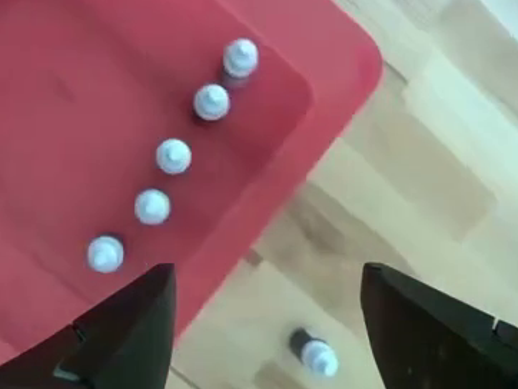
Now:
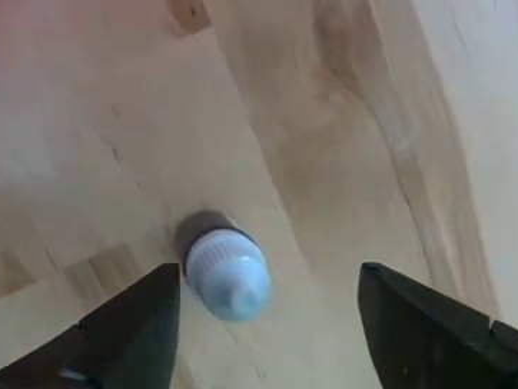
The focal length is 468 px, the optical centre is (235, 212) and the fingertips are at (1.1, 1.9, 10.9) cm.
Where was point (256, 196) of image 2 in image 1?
[319, 318]
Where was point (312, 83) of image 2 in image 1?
[312, 257]
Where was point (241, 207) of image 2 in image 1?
[314, 326]
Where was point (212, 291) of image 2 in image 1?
[317, 366]
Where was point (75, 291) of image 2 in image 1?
[259, 388]
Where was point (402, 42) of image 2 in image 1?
[343, 220]
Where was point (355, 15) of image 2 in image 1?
[317, 221]
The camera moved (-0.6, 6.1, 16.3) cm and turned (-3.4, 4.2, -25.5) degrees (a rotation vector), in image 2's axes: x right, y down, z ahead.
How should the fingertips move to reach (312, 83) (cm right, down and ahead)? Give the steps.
In image 1: (312, 257)
Lens distortion: small
Corrected for the turn = (312, 257) rotated by (3.4, -4.2, 25.5) degrees = (257, 251)
Disparity in y = 251 − 83 = 168 px
Pixels from centre = 251 − 212 = 39 px
Depth = (focal length × move down − pixels from centre × move ahead) / disparity = (468 × 6.1 − 39 × 16.3) / 168 = (2854.8 − 635.7) / 168 = 2219.1 / 168 = 13.2 cm
Right of the camera = (x − centre x) × depth / focal length = (312 − 235) × 13.2 / 468 = 2.2 cm
Down from the camera = (y − centre y) × depth / focal length = (83 − 212) × 13.2 / 468 = -3.6 cm
From the fingertips = (right, down, depth) − fingertips = (2.2, -3.6, 13.2) − (1.1, 1.9, 10.9) = (1.1, -5.5, 2.3) cm
Between the fingers? no
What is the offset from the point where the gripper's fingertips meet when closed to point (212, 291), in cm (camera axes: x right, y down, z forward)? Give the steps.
In image 1: (317, 366)
Lens distortion: small
Corrected for the turn = (317, 366) rotated by (3.4, -4.2, 25.5) degrees = (216, 348)
Disparity in y = 348 − 291 = 57 px
Pixels from centre = 348 − 212 = 136 px
Depth = (focal length × move down − pixels from centre × move ahead) / disparity = (468 × 6.1 − 136 × 16.3) / 57 = (2854.8 − 2216.8) / 57 = 638 / 57 = 11.2 cm
Right of the camera = (x − centre x) × depth / focal length = (212 − 235) × 11.2 / 468 = -0.6 cm
Down from the camera = (y − centre y) × depth / focal length = (291 − 212) × 11.2 / 468 = 1.9 cm
From the fingertips = (right, down, depth) − fingertips = (-0.6, 1.9, 11.2) − (1.1, 1.9, 10.9) = (-1.7, 0.0, 0.3) cm
Between the fingers? yes
